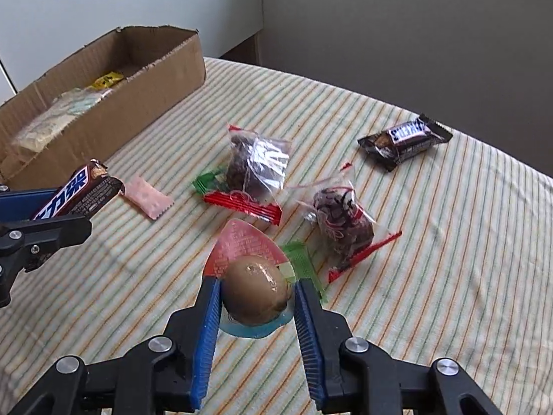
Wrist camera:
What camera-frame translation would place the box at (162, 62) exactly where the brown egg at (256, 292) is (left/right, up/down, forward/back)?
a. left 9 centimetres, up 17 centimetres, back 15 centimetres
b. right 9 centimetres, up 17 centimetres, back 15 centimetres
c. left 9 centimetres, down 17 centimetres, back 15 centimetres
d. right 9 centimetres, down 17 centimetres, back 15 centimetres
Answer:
d. right 9 centimetres, down 17 centimetres, back 15 centimetres
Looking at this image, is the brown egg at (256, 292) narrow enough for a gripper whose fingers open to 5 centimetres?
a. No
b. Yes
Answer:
b. Yes
